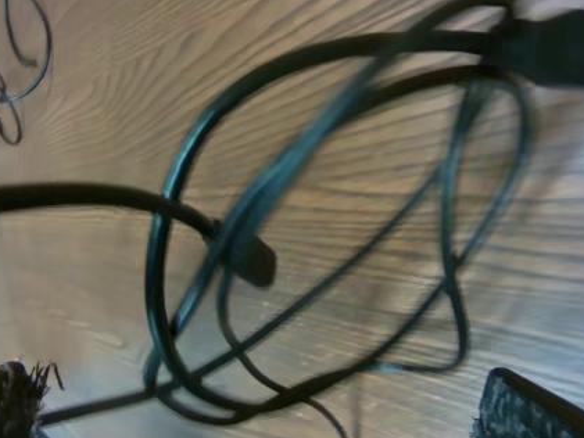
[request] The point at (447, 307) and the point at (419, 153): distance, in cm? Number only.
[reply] 7.8
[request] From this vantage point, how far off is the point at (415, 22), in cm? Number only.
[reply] 22.0
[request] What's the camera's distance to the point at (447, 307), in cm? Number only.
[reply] 23.0
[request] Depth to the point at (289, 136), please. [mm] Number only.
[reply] 285
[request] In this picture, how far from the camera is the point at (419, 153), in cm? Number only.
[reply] 22.8
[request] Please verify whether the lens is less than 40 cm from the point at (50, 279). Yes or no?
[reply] no
